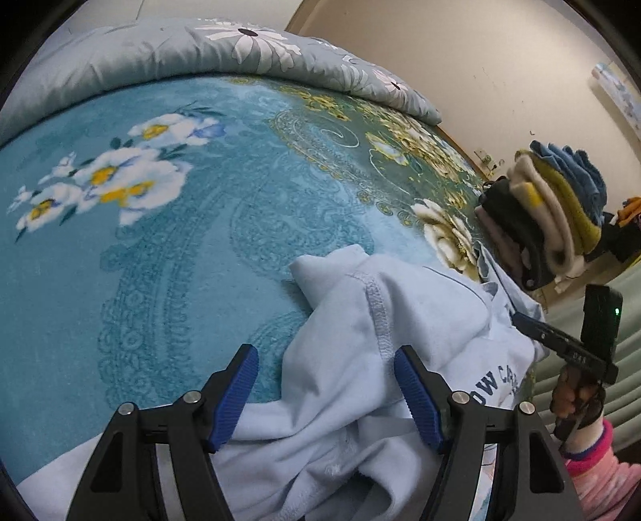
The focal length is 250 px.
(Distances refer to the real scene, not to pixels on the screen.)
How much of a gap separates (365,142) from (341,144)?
6.5 cm

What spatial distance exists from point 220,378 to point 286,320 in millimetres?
64

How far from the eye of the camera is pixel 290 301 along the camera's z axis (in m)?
0.149

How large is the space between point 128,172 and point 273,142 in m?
0.148

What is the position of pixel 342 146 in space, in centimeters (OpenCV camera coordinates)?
(2.4, -17.5, 28.5)

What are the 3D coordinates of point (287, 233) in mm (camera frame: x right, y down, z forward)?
(-27, -35, 174)

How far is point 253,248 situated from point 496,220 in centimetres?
42.1

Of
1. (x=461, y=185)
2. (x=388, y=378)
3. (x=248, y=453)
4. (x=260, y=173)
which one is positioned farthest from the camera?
(x=461, y=185)

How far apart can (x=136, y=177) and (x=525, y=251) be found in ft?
1.744

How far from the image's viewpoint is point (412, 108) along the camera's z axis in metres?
0.606

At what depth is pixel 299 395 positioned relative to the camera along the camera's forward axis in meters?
0.107

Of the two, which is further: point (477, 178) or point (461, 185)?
point (477, 178)

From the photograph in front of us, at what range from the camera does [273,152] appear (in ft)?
0.709

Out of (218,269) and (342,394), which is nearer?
(342,394)

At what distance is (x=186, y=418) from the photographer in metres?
0.059

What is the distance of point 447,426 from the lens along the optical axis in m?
0.062

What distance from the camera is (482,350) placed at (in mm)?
152

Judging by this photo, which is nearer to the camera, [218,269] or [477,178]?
[218,269]

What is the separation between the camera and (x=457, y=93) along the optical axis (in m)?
1.347

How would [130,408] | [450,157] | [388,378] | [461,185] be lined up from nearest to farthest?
[130,408] → [388,378] → [461,185] → [450,157]

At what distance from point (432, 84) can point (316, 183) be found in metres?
2.214

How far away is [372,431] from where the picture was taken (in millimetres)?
105

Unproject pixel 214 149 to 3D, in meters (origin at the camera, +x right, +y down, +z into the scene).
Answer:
(-0.099, -0.120, 0.184)
